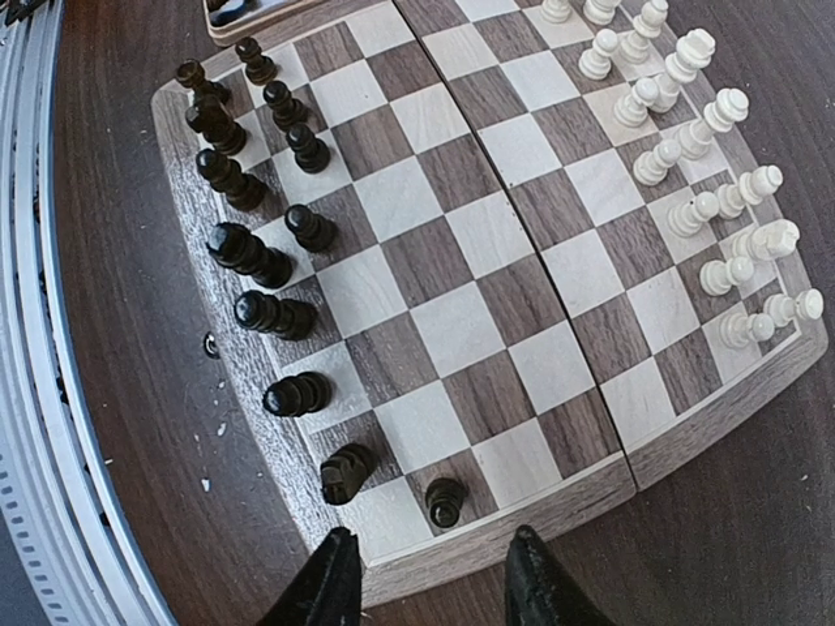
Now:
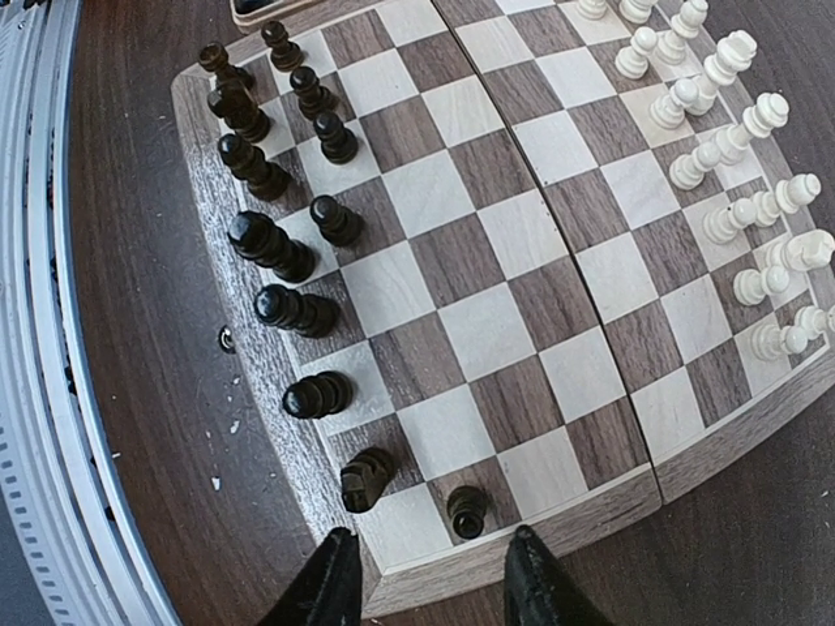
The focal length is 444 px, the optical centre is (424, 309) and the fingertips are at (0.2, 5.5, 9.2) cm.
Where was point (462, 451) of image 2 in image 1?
[438, 445]
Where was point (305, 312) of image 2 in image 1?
[283, 316]
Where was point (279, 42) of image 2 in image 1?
[253, 57]
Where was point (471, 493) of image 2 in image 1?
[448, 485]
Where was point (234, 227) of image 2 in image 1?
[213, 238]
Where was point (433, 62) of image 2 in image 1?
[401, 72]
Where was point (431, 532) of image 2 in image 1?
[411, 524]
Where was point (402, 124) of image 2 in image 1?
[372, 133]
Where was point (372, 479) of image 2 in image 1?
[350, 472]
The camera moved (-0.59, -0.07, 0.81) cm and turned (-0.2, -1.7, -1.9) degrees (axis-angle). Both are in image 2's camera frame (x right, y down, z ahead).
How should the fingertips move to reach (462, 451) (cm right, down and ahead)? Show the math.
In image 1: (438, 445)
Lens distortion: too large to triangulate
Depth by eye: about 16.6 cm
Right of the camera: about 1.5 cm
Down from the camera: about 5.5 cm
From the fingertips = (right, down, depth) - fingertips = (1.5, 5.5, 16.6) - (0.2, 5.5, 9.2) = (1.3, 0.0, 7.4) cm
Between the fingers? no
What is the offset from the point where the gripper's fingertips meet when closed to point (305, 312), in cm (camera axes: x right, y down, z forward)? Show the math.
In image 1: (283, 316)
Lens distortion: small
Without the rotation = (283, 316) rotated by (0.2, 1.7, 1.9) degrees = (297, 310)
Shift in x = 297 - 305 = -8 px, too small to triangulate
Depth by eye: about 14.6 cm
Right of the camera = (x - centre x) * depth / focal length = (305 - 424) * 14.6 / 444 = -3.9 cm
Down from the camera = (y - centre y) * depth / focal length = (312 - 309) * 14.6 / 444 = 0.1 cm
From the fingertips = (right, down, depth) - fingertips = (-3.9, 0.1, 14.6) - (0.2, 5.5, 9.2) = (-4.1, -5.4, 5.4) cm
Between the fingers? no
